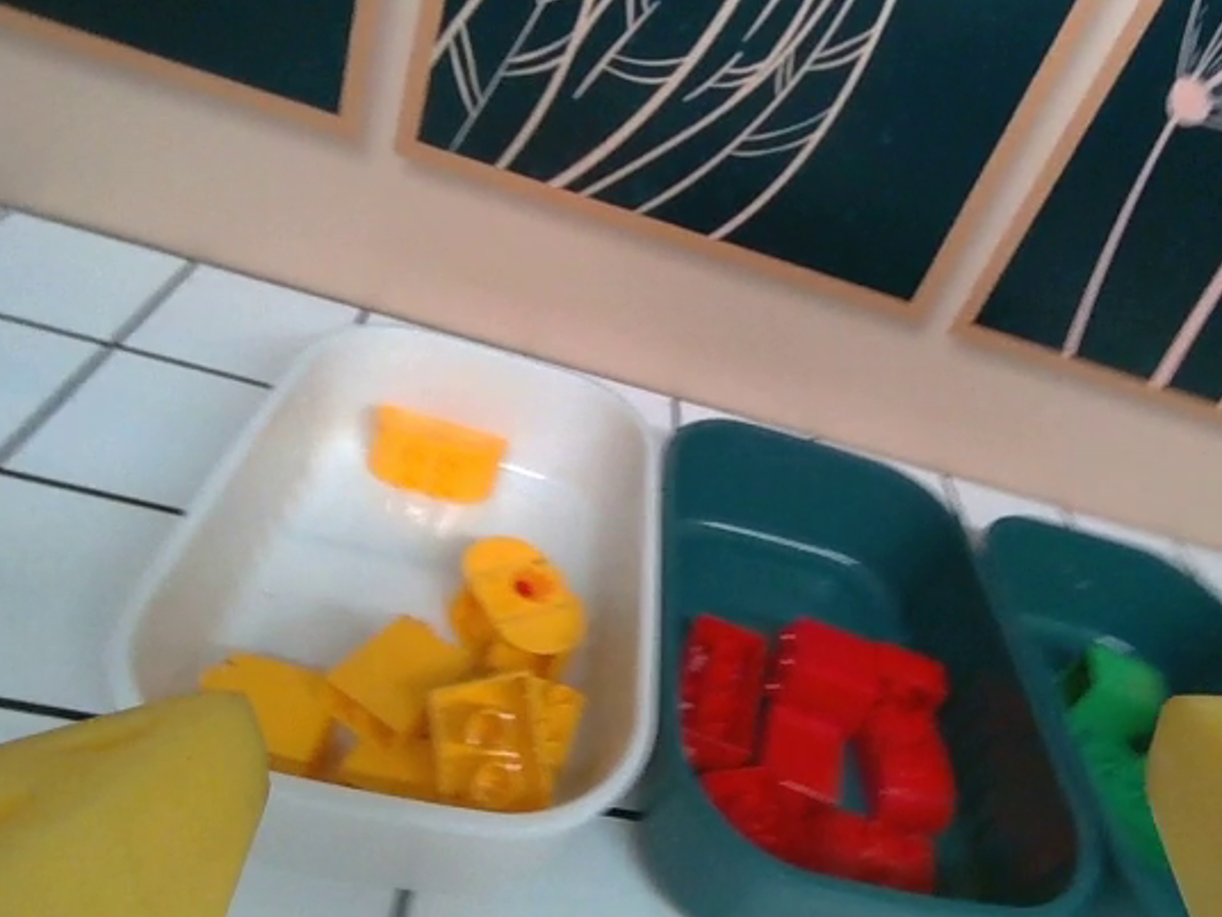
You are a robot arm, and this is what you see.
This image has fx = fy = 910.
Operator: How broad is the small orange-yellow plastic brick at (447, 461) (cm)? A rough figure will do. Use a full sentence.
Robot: The breadth of the small orange-yellow plastic brick at (447, 461) is about 4 centimeters.
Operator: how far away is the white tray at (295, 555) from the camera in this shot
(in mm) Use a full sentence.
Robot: In camera coordinates, the white tray at (295, 555) has a depth of 377 millimeters.
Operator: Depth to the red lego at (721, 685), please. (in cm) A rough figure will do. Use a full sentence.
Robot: Looking through the camera, the red lego at (721, 685) is about 37 centimeters away.
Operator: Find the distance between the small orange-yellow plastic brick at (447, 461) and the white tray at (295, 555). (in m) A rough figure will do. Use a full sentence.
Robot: The direct distance between the small orange-yellow plastic brick at (447, 461) and the white tray at (295, 555) works out to 0.08 meters.
